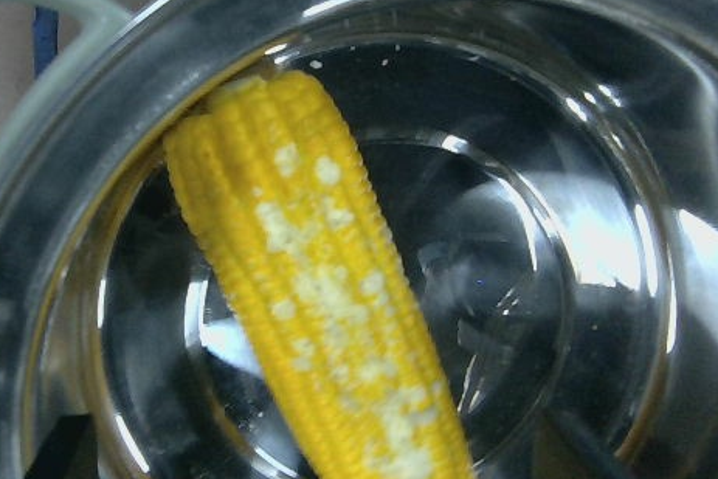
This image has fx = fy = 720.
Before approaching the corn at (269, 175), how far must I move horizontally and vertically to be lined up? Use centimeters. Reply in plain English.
About 0.9 cm left and 5.4 cm up.
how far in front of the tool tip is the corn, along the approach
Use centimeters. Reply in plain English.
Roughly 2.6 cm ahead of the tips.
